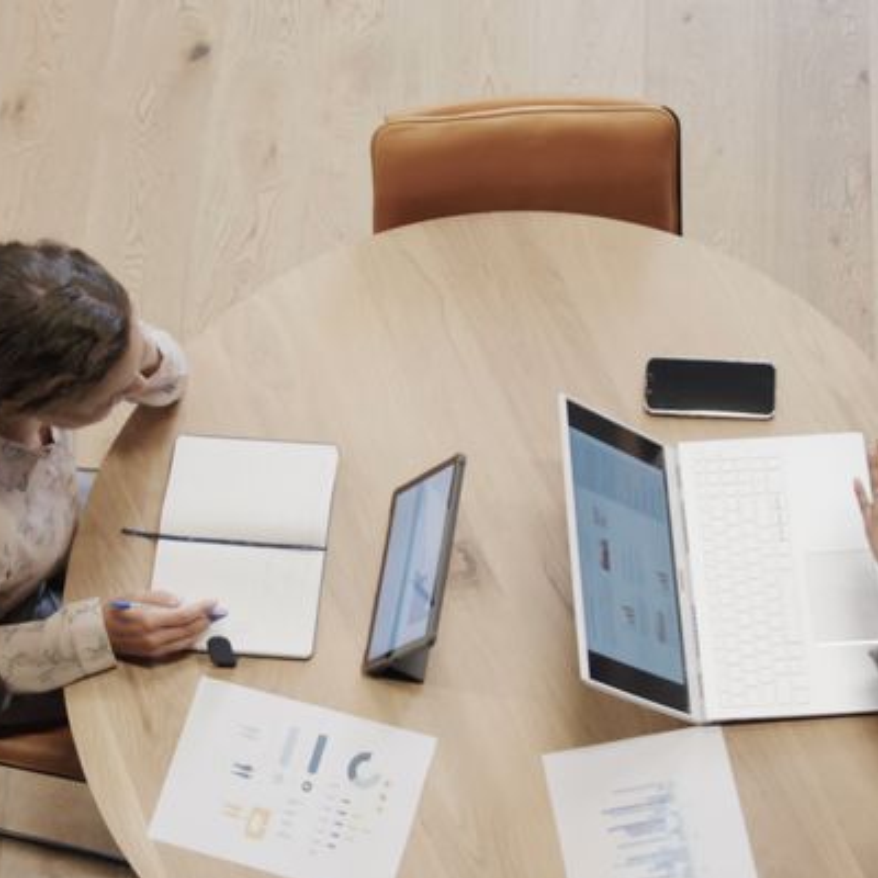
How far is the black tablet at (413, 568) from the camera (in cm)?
174.6
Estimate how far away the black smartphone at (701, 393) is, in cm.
186.2
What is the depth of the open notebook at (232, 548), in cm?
187.8
